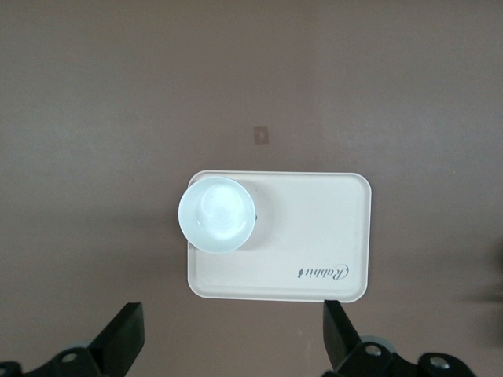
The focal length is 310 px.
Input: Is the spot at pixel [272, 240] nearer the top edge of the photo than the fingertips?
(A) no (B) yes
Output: B
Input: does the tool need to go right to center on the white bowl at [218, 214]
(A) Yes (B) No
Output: B
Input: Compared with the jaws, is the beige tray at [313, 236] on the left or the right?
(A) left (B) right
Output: B
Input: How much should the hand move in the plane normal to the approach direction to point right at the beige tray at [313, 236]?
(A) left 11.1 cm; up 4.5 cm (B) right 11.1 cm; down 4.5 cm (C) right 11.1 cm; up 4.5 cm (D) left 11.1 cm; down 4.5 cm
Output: B
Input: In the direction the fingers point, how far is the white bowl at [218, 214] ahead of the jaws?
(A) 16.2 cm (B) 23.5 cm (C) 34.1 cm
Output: C
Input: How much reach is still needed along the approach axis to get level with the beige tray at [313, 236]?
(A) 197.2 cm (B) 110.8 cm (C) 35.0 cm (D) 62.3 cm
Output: C
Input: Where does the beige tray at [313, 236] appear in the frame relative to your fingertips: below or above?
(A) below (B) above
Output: B
